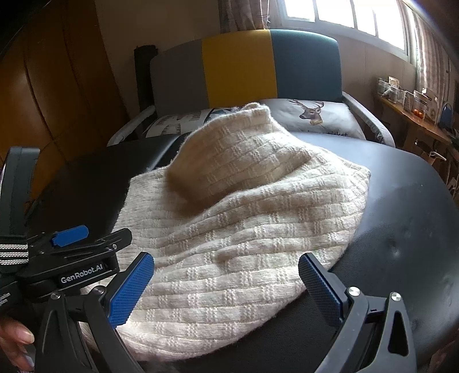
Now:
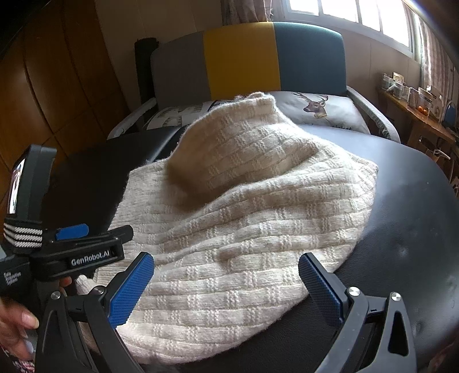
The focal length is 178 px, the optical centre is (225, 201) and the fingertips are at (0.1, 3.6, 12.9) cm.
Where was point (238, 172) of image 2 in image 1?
[234, 179]
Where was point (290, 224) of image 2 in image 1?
[283, 228]
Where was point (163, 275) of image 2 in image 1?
[164, 276]
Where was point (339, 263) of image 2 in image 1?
[331, 264]
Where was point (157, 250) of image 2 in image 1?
[158, 254]
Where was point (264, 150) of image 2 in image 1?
[259, 159]
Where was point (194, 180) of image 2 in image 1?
[194, 188]
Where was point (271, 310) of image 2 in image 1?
[266, 307]
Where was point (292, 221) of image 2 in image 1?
[285, 225]
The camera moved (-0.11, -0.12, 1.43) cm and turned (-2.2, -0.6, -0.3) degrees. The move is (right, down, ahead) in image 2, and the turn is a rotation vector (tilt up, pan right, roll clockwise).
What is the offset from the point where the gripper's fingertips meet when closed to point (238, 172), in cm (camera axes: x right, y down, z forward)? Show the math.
In image 1: (234, 179)
Lens distortion: small
Without the rotation = (234, 179) rotated by (2.2, 0.6, 0.3) degrees = (236, 172)
Shift in x = 236 - 238 = -2 px, too small to triangulate
Depth ≈ 21.7 cm
Right of the camera ≈ 1.6 cm
Down from the camera ≈ -3.7 cm
Offset = (right, down, depth) - fingertips = (1.6, -3.7, 21.7) - (0.1, 3.6, 12.9) = (1.5, -7.3, 8.8) cm
Would the fingertips close on that exact spot? no
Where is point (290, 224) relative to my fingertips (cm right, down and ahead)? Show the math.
In image 1: (283, 228)
Lens distortion: small
Without the rotation = (283, 228) rotated by (2.2, 0.6, 0.3) degrees = (285, 221)
Shift in x = 285 - 290 = -5 px, too small to triangulate
Depth ≈ 16.7 cm
Right of the camera ≈ 6.4 cm
Down from the camera ≈ 2.2 cm
Offset = (right, down, depth) - fingertips = (6.4, 2.2, 16.7) - (0.1, 3.6, 12.9) = (6.3, -1.4, 3.8) cm
Would the fingertips close on that exact spot? no
